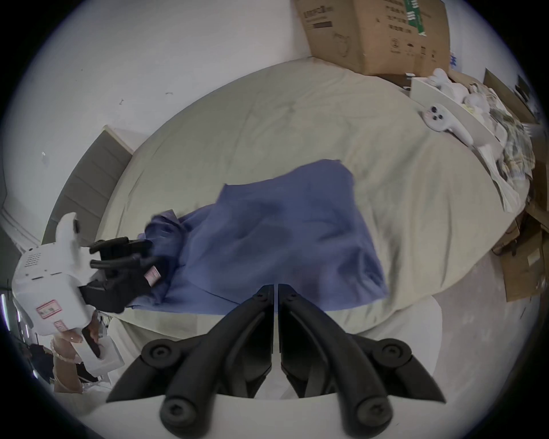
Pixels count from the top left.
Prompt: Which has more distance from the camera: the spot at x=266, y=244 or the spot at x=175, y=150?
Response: the spot at x=175, y=150

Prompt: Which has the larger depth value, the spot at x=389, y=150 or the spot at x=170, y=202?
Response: the spot at x=170, y=202

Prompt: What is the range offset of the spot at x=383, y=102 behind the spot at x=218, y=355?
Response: 21.5 centimeters

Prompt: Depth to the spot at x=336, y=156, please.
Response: 22.4 centimeters

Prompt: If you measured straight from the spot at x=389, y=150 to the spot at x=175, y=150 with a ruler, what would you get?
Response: 58.7 centimeters

